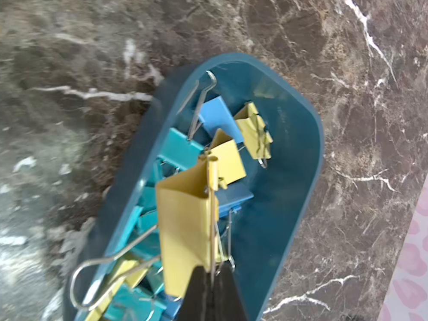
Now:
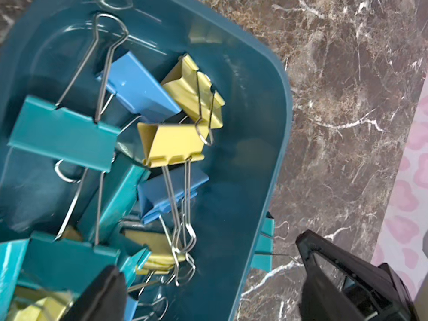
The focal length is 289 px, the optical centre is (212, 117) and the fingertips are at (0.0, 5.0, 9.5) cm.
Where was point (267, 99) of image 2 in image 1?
[305, 143]
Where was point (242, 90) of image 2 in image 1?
[286, 133]
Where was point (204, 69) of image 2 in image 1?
[262, 114]
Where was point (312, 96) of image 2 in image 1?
[334, 148]
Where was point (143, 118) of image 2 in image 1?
[216, 142]
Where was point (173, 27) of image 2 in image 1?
[245, 83]
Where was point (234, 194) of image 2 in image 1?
[270, 215]
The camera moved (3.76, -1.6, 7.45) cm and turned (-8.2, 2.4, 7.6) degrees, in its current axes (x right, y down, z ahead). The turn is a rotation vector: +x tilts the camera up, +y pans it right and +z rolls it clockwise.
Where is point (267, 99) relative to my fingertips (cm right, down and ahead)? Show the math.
In image 1: (305, 143)
Lens distortion: small
Corrected for the turn = (305, 143) rotated by (8.2, -2.4, -7.6) degrees = (292, 90)
Shift in x = 292 - 267 = 25 px
Pixels from centre = 292 - 212 = 80 px
Depth = (focal length * move right - pixels from centre * move ahead) / shift = (289 * 3.76 - 80 * 7.45) / 25 = (1086.64 - 596) / 25 = 490.64 / 25 = 19.6 cm
Right of the camera = (x - centre x) * depth / focal length = (267 - 212) * 19.6 / 289 = 3.7 cm
Down from the camera = (y - centre y) * depth / focal length = (99 - 117) * 19.6 / 289 = -1.2 cm
Offset = (right, down, depth) - fingertips = (3.7, -1.2, 19.6) - (0.0, 5.0, 9.5) = (3.7, -6.2, 10.1) cm
Between the fingers? no
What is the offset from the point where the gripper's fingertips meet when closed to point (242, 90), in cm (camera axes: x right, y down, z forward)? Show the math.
In image 1: (286, 133)
Lens distortion: small
Corrected for the turn = (286, 133) rotated by (8.2, -2.4, -7.6) degrees = (272, 83)
Shift in x = 272 - 242 = 30 px
Pixels from centre = 272 - 212 = 60 px
Depth = (focal length * move right - pixels from centre * move ahead) / shift = (289 * 3.76 - 60 * 7.45) / 30 = (1086.64 - 447) / 30 = 639.64 / 30 = 21.3 cm
Right of the camera = (x - centre x) * depth / focal length = (242 - 212) * 21.3 / 289 = 2.2 cm
Down from the camera = (y - centre y) * depth / focal length = (90 - 117) * 21.3 / 289 = -2.0 cm
Offset = (right, down, depth) - fingertips = (2.2, -2.0, 21.3) - (0.0, 5.0, 9.5) = (2.2, -7.0, 11.8) cm
Between the fingers? no
